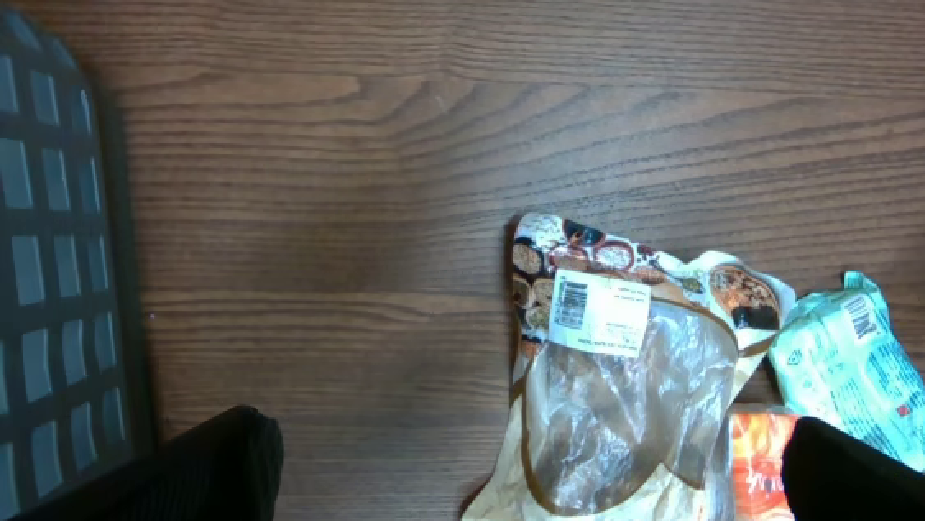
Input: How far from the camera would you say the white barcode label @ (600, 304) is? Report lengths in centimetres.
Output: 27 centimetres.
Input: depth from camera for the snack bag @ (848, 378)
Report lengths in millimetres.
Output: 313 millimetres.
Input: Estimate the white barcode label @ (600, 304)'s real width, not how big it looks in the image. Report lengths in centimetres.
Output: 5 centimetres.
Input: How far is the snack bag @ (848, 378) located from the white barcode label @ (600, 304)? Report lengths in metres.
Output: 0.17 metres.
